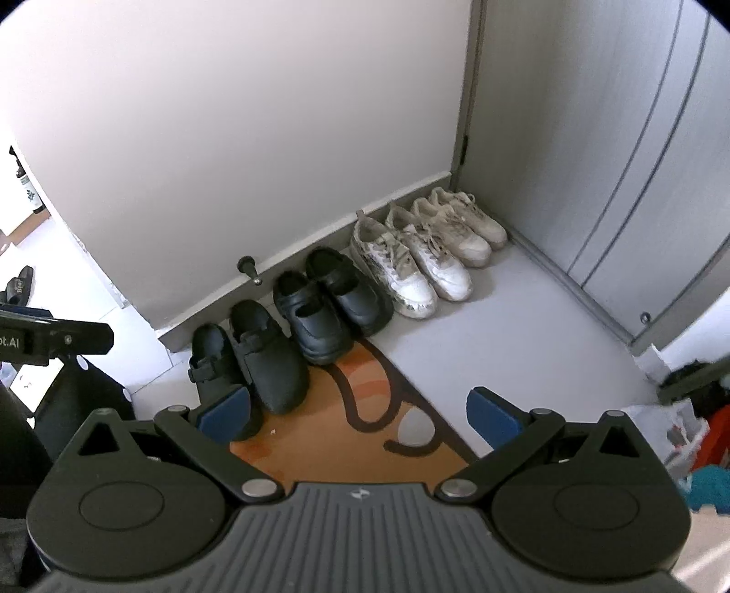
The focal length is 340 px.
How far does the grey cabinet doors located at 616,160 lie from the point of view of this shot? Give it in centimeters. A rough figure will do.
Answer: 50 cm
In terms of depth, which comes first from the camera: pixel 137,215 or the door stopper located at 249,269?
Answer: pixel 137,215
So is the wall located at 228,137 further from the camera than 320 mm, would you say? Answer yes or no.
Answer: yes
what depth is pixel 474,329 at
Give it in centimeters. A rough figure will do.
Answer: 75 cm
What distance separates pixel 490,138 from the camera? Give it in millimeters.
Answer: 751 mm
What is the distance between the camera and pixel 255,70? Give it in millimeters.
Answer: 414 mm
